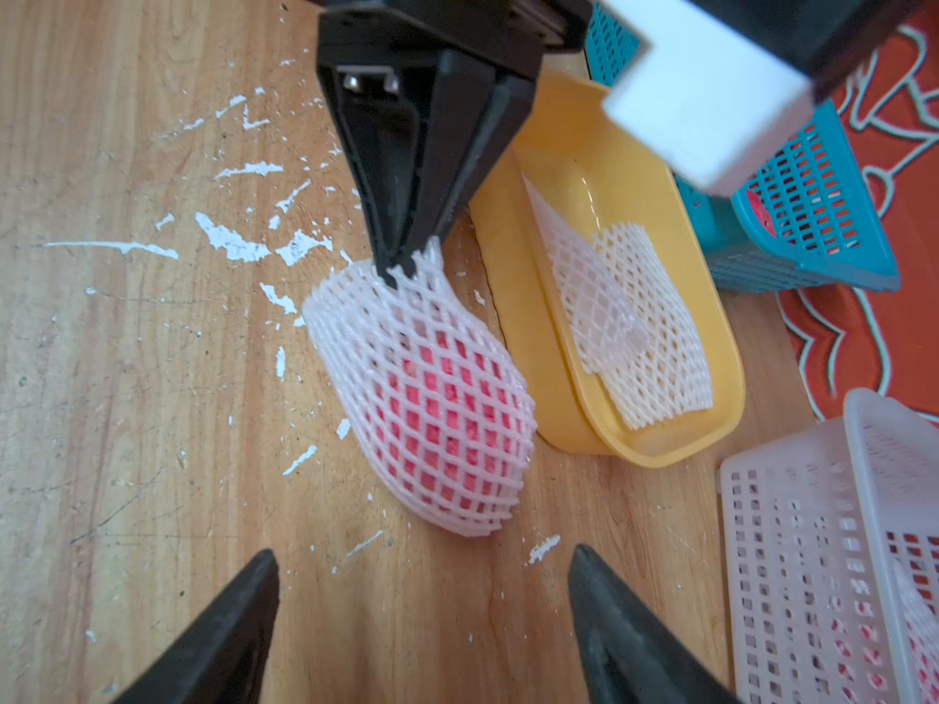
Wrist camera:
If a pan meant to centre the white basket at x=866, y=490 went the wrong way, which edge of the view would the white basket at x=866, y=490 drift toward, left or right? Right
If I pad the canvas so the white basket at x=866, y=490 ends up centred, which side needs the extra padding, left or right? Right
